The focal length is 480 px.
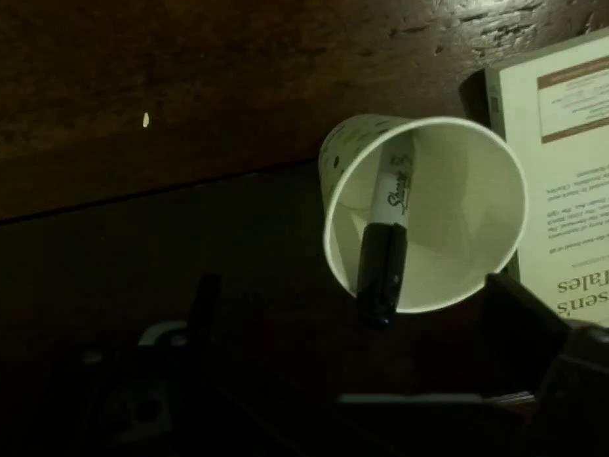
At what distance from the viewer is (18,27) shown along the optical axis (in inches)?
10.59

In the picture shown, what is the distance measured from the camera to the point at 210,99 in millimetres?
294

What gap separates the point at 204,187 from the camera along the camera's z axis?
310 mm

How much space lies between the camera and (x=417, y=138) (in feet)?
0.923

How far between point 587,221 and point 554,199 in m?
0.029

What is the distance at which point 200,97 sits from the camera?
293 mm

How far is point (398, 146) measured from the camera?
27.7 cm

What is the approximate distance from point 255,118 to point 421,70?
0.349 feet

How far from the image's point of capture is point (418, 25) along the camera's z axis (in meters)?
0.295

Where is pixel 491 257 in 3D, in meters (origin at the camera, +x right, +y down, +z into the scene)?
(0.086, 0.013, 0.232)

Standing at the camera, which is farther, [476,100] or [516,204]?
[476,100]

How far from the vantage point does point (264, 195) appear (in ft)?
1.038

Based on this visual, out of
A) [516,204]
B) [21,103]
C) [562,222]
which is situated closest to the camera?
[516,204]

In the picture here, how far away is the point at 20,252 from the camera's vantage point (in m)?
0.311

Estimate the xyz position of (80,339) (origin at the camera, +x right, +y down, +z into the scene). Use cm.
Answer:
(-16.4, 8.2, 34.1)

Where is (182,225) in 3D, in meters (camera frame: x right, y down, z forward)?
(-0.082, -0.002, 0.317)

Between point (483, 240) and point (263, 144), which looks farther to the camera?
point (263, 144)

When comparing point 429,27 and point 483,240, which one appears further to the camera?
point 429,27

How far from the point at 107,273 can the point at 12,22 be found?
0.164m

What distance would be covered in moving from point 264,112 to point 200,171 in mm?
56

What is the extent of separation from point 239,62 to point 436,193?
13.9 centimetres

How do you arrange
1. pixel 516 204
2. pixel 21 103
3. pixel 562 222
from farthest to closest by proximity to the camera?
pixel 562 222 > pixel 21 103 > pixel 516 204

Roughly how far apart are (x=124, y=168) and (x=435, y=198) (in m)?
0.191
